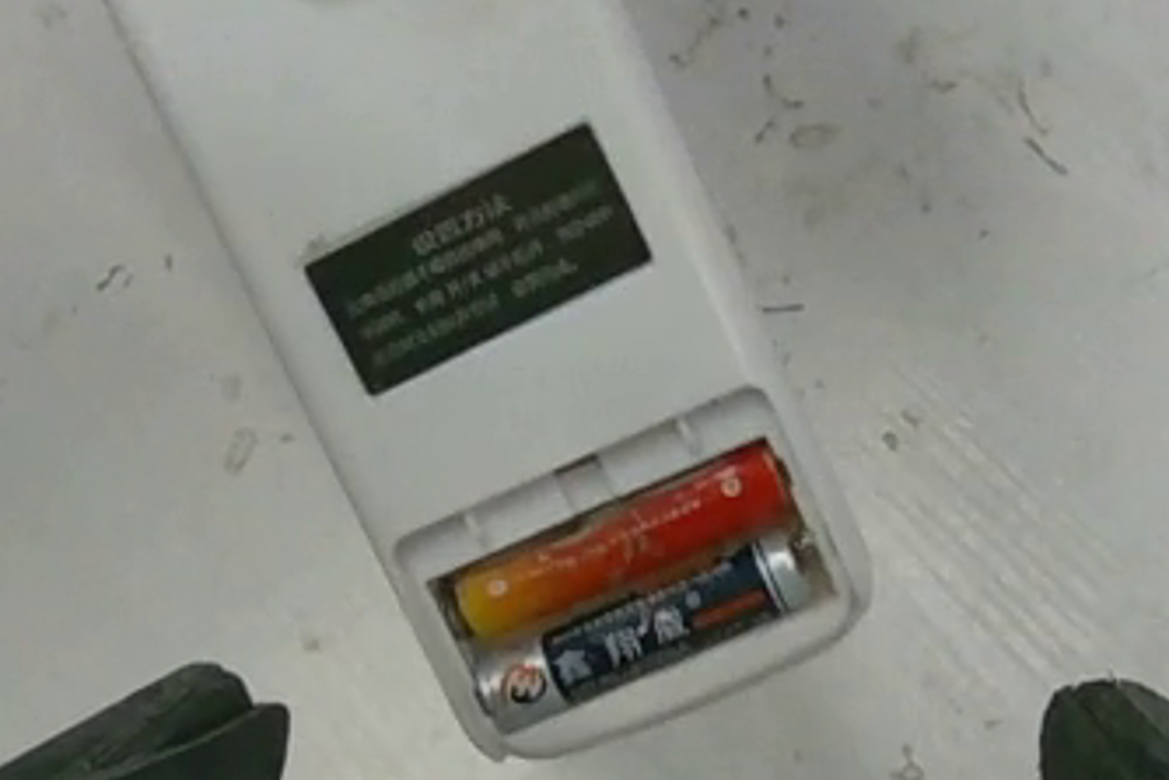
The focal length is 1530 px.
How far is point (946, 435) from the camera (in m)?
0.330
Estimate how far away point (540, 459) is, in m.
0.176
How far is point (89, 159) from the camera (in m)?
0.395
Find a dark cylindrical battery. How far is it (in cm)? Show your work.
Location: (596, 655)
Opposite edges: (480, 700), (808, 567)
Span in pixels = √((808 − 480)² + (700 − 567)²) = 354 px
Real span ≈ 4.3 cm
Distance = focal length × real span ÷ span in pixels = 1530 × 4.3 ÷ 354 = 18.6 cm
